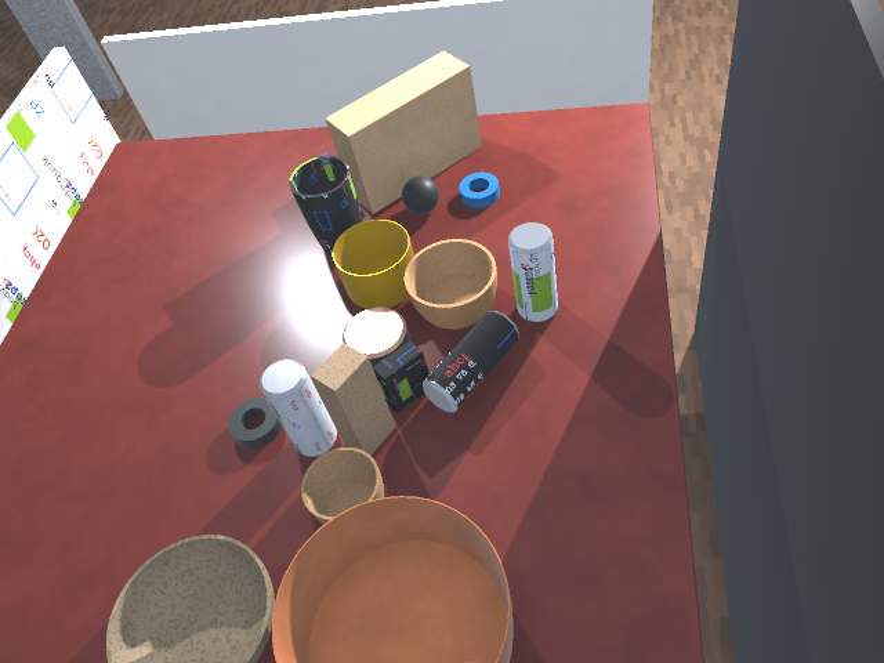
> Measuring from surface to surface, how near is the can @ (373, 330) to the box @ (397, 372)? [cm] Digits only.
3.5
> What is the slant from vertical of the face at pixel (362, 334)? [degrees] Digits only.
90
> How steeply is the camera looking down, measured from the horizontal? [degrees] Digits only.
50
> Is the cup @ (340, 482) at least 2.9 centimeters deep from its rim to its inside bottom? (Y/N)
Y
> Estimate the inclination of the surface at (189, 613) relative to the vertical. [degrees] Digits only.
89
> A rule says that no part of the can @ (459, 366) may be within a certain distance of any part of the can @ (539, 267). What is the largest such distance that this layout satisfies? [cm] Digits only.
3.6
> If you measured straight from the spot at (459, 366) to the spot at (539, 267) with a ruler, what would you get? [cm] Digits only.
15.3
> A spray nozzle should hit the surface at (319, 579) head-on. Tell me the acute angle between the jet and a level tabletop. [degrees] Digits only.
6
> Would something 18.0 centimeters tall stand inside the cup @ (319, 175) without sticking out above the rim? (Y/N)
N
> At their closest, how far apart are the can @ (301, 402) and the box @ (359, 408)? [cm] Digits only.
1.2
